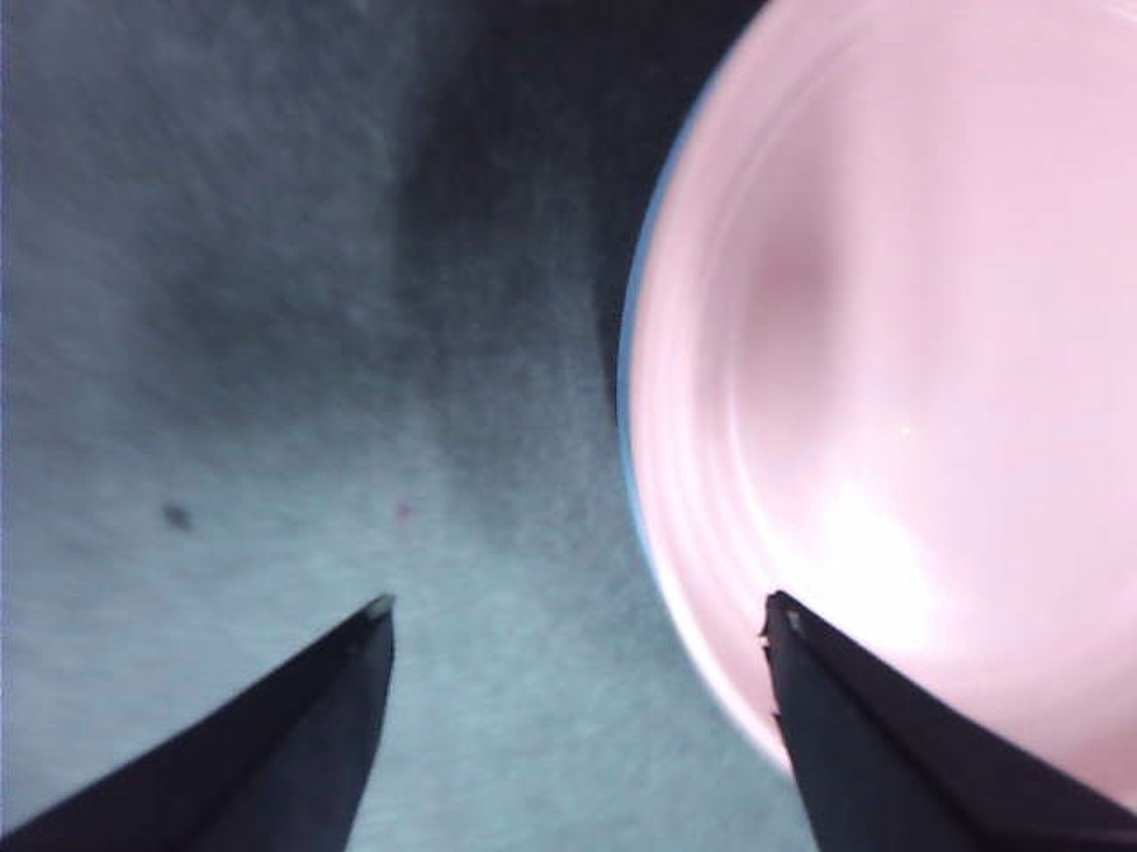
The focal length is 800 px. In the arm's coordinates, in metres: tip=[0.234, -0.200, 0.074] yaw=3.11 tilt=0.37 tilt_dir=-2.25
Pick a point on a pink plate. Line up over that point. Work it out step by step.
Pink plate: pixel (889, 355)
Where the gripper would land: (531, 546)
Error right in the picture ~ 0.082 m
Error up in the picture ~ 0.042 m
Picture right, in the arm's axes = (cos(yaw), sin(yaw)) = (cos(3.11), sin(3.11)) = (-1.000, 0.032)
Picture up, in the arm's axes = (-sin(yaw), cos(yaw)) = (-0.032, -1.000)
Move = error right * picture right + error up * picture up = 0.082 * (-1.000, 0.032) + 0.042 * (-0.032, -1.000) = (-0.083, -0.039) m
New position = tip + move = (0.234, -0.200) + (-0.083, -0.039) = (0.151, -0.239) m
Distance to move = sqrt((-0.083)**2 + (-0.039)**2) = 0.092 m
Lined up before moving (within 0.02 m)? 0.092 >= 0.02, so no
